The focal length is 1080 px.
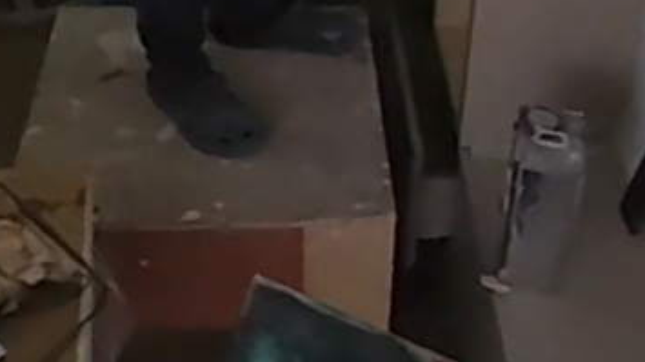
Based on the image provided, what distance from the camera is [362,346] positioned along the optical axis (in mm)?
685

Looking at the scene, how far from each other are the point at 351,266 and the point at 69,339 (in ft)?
1.990

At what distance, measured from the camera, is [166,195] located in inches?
64.01

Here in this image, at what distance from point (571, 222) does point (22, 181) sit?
0.860 m

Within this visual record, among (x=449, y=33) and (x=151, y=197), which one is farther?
(x=449, y=33)

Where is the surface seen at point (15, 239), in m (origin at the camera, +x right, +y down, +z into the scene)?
(-0.327, 0.062, 1.182)

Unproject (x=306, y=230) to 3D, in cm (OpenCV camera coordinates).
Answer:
(-2.5, 7.4, 164.5)

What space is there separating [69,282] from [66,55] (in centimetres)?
78.0

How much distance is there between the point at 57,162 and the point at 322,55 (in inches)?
23.37

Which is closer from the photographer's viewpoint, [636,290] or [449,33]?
[636,290]

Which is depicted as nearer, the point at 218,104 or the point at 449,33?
the point at 218,104

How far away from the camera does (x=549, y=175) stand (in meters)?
1.593

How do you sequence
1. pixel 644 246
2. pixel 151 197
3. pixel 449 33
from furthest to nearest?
pixel 449 33, pixel 644 246, pixel 151 197

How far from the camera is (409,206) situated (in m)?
2.228

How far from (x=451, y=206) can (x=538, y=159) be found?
0.609 metres

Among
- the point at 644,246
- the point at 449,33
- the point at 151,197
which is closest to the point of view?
the point at 151,197

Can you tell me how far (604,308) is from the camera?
1.737m

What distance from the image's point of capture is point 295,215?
165.4 cm

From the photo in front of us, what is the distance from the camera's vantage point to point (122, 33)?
1.949 m

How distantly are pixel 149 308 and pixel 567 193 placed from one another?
2.154ft

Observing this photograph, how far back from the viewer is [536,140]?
1613 mm

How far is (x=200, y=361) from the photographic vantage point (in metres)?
1.969

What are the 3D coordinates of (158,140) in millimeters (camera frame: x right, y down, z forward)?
(-256, -63, 1719)
